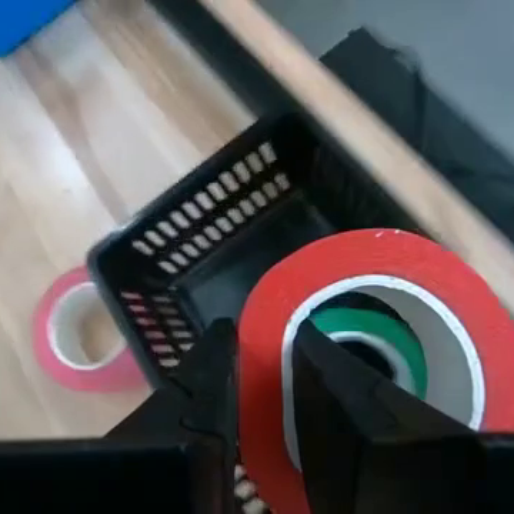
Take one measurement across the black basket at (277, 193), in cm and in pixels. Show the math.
Physical size ≈ 11.2 cm
Edges: (111, 310), (355, 167)
Apparent size = √((355 - 111)² + (310 - 167)²) = 283 px
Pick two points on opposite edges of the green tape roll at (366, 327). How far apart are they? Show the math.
Physical size ≈ 2.7 cm
Edges: (335, 309), (428, 373)
Apparent size = √((428 - 335)² + (373 - 309)²) = 113 px
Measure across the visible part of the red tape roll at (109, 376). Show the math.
Physical size ≈ 5.9 cm
Edges: (48, 291), (103, 391)
Apparent size = √((103 - 48)² + (391 - 291)²) = 114 px
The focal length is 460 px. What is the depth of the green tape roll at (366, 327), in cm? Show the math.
Distance = focal length × physical size / apparent size = 460 × 2.7 / 113 = 11.0 cm
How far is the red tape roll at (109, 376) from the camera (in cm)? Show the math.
Distance = focal length × physical size / apparent size = 460 × 5.9 / 114 = 23.8 cm
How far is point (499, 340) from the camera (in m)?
0.097
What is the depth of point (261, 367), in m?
0.095
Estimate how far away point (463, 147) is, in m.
0.561
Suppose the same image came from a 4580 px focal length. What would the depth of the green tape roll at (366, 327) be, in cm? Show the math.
Distance = focal length × physical size / apparent size = 4580 × 2.7 / 113 = 109.4 cm
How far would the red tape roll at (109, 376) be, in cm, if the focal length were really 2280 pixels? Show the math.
Distance = focal length × physical size / apparent size = 2280 × 5.9 / 114 = 118.0 cm
